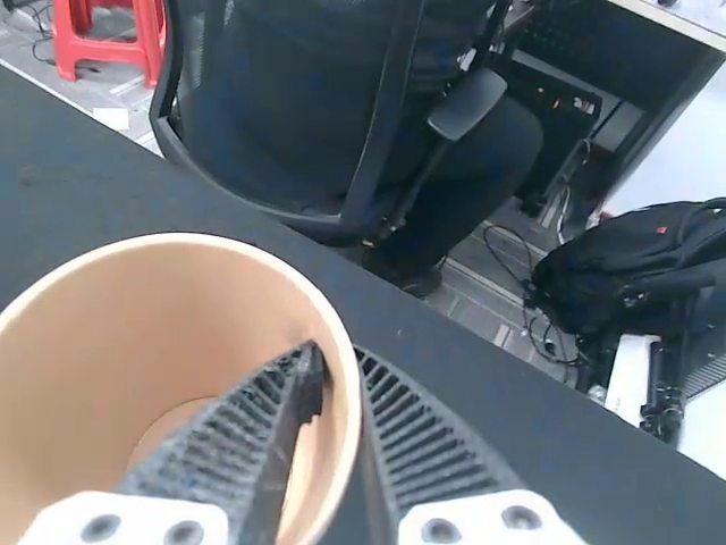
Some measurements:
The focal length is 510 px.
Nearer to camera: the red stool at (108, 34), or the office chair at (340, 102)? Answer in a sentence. Of the red stool at (108, 34) and the office chair at (340, 102), nearest the camera position is the office chair.
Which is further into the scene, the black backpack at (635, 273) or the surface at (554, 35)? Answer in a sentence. Depth comparison of the black backpack at (635, 273) and the surface at (554, 35): the farther is the surface at (554, 35).
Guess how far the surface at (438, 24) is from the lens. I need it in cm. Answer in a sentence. The camera is separated from the surface at (438, 24) by 54.3 cm.
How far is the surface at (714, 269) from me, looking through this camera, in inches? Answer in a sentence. Seen from the camera, the surface at (714, 269) lies at a depth of 28.9 in.
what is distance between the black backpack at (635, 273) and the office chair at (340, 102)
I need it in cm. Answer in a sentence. A straight line from the black backpack at (635, 273) to the office chair at (340, 102) would be 51.9 cm long.
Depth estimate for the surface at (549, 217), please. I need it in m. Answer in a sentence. The depth of the surface at (549, 217) is 1.060 m.
